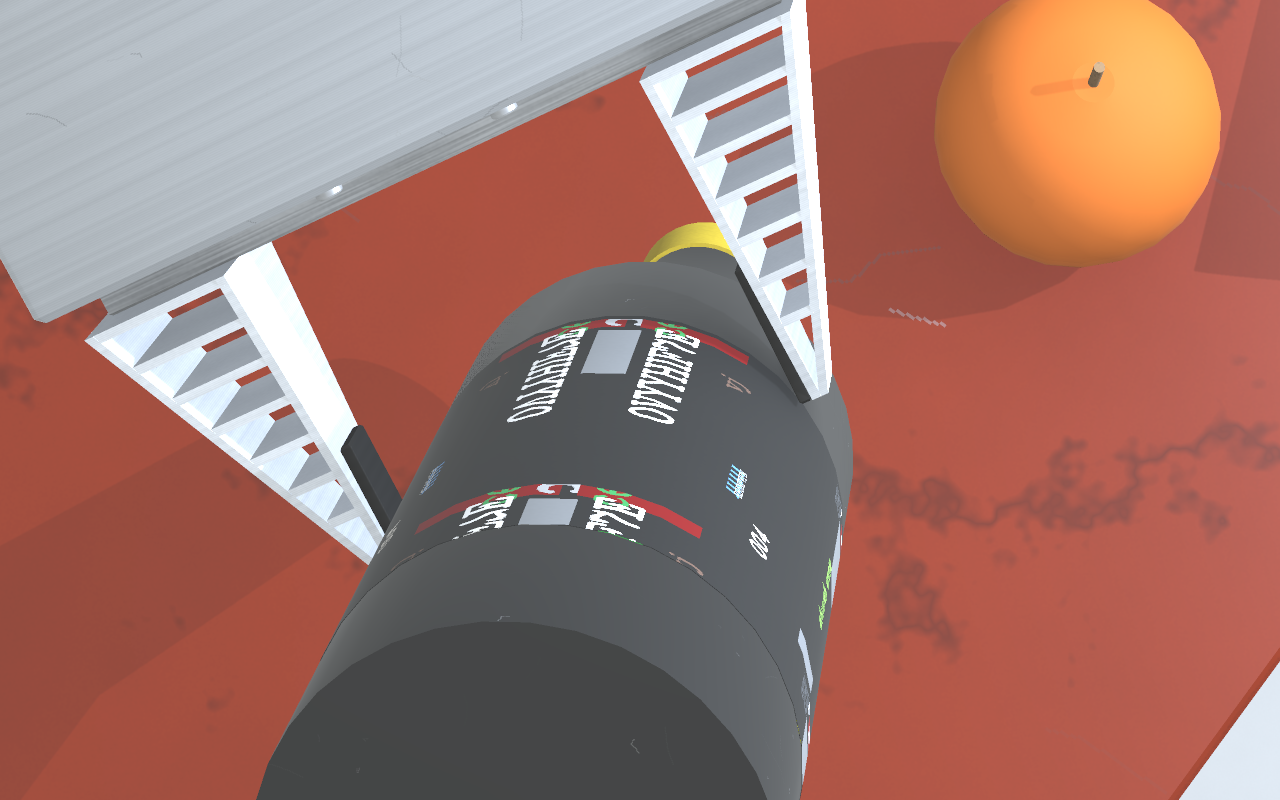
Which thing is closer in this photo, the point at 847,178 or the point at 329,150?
the point at 329,150

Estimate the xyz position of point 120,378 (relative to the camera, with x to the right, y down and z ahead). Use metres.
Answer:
(-0.121, -0.005, 0.863)

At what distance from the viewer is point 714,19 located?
0.63m

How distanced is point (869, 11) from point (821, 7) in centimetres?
1.2

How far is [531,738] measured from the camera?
0.52 m

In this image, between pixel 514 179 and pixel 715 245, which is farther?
pixel 514 179

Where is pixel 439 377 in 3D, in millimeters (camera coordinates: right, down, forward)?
(-47, -5, 864)

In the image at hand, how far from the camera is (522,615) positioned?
51.3cm

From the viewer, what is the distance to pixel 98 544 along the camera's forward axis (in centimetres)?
85.4

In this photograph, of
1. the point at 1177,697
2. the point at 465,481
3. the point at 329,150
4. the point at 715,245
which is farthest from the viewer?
the point at 1177,697

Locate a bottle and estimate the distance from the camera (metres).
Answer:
(596, 564), 0.535 metres

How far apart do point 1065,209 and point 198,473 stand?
0.21 m

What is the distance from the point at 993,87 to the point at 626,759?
34.3cm

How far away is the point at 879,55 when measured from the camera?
0.89m

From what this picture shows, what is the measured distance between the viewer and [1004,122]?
823 mm

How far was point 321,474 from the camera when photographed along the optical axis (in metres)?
0.66

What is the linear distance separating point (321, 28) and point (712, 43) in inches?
2.59

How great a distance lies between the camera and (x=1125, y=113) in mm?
819
